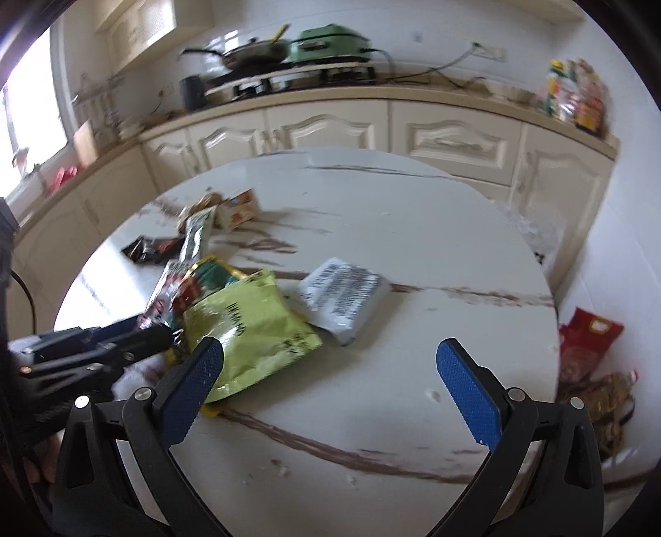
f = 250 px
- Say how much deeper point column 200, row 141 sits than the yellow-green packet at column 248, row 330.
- approx. 0.705 meters
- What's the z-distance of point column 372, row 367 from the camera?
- approx. 0.135 meters
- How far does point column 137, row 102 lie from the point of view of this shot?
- approx. 1.160 meters
